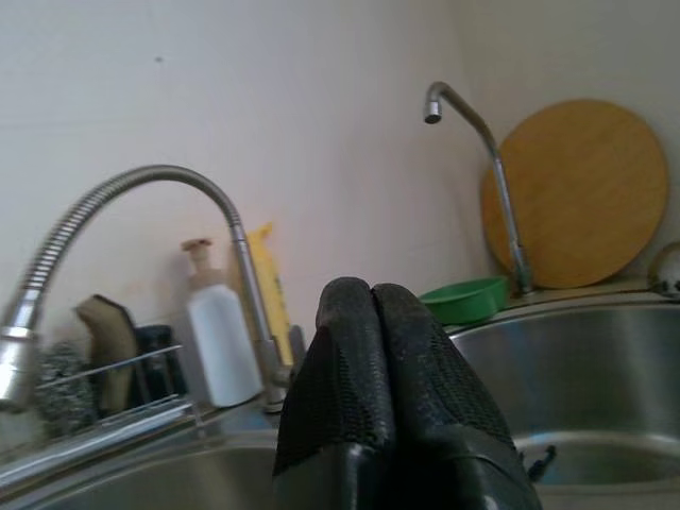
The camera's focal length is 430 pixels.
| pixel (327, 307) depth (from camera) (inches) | 3.2 |
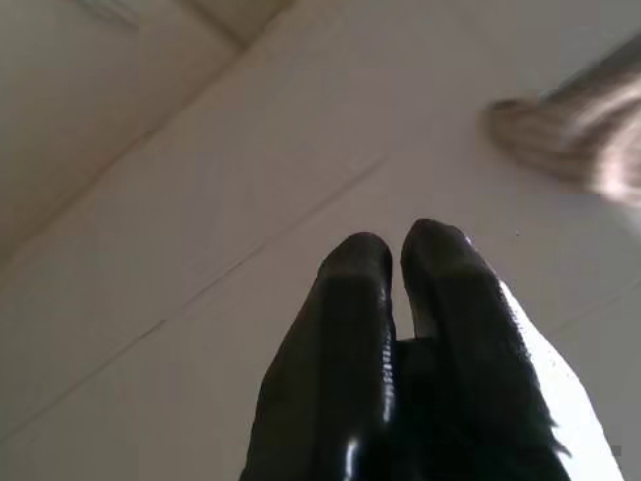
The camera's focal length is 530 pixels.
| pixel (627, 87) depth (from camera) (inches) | 14.0 |
